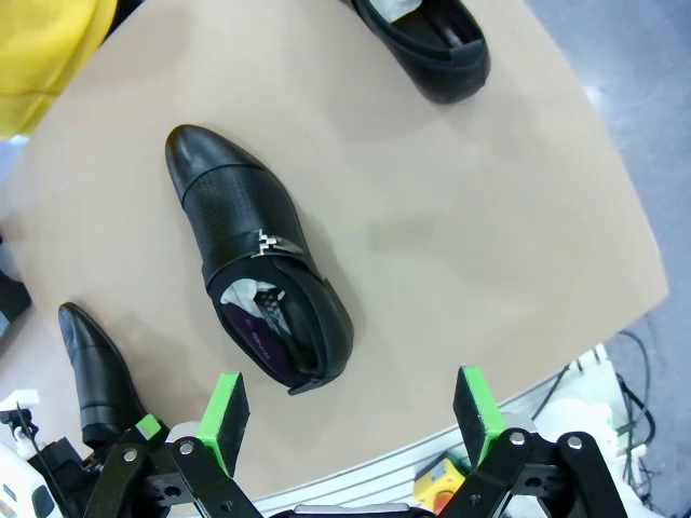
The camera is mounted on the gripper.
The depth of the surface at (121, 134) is 0.377 meters.
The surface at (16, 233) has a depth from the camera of 0.440 meters.
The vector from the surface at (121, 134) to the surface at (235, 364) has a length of 0.291 meters.
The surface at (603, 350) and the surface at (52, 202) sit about 0.784 meters from each other.
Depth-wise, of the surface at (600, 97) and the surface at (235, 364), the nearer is the surface at (235, 364).
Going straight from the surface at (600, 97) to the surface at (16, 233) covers 1.539 meters.
